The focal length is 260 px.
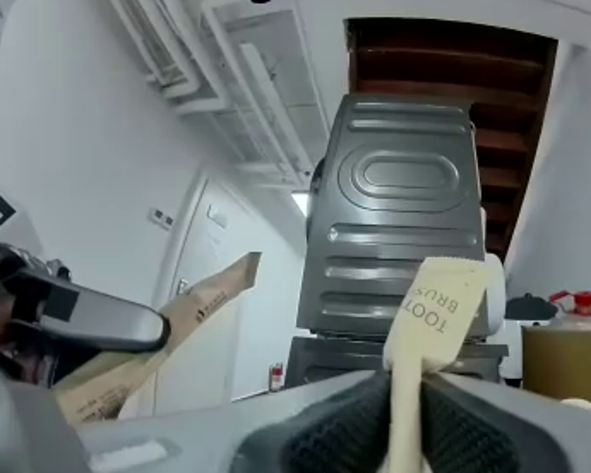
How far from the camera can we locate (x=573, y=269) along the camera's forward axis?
2.811 feet

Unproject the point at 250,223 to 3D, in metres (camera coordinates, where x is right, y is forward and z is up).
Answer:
(-0.496, 3.044, 0.142)

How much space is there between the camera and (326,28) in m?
1.266

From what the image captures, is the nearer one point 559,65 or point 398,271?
point 398,271

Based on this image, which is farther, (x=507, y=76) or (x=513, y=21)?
(x=507, y=76)

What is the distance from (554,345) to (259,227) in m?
3.010

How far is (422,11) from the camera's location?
3.234ft

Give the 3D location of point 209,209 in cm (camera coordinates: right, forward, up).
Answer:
(-77.3, 246.4, 23.5)

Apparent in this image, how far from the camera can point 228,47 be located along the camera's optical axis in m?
1.481

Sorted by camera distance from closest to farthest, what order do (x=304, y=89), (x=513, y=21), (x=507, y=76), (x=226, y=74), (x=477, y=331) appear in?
(x=477, y=331) < (x=513, y=21) < (x=507, y=76) < (x=226, y=74) < (x=304, y=89)

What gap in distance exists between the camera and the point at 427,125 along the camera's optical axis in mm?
734

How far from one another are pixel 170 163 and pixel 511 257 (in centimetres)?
286.6

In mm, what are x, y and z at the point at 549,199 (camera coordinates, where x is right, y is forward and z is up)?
(1604, 1131, 273)

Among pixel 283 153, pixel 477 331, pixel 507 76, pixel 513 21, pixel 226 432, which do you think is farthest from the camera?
pixel 283 153

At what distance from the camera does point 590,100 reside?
67.7cm

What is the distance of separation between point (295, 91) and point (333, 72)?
532mm

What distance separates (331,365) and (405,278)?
0.277 metres

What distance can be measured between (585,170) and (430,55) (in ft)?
3.686

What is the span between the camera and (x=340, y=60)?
1.427 meters

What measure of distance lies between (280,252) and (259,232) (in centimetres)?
53.6

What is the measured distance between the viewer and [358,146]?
2.570ft

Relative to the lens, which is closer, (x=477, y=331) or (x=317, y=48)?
(x=477, y=331)

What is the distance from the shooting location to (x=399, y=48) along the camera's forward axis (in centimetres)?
124.1
